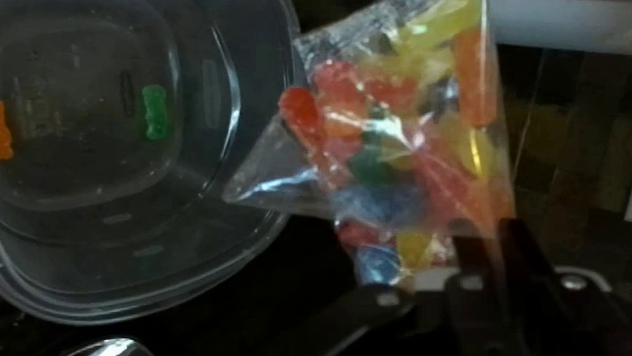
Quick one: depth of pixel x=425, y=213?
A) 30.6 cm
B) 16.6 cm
B)
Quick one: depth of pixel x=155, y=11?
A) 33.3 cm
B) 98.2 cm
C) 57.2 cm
A)
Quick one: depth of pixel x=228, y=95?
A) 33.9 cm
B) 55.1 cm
A)
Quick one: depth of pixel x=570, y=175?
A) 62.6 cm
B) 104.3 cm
A)
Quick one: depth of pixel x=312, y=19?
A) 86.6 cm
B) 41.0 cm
B)
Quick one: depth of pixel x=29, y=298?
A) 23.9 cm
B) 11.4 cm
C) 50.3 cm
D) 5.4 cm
A)
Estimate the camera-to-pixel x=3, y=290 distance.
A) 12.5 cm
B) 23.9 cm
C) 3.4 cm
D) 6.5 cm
B)
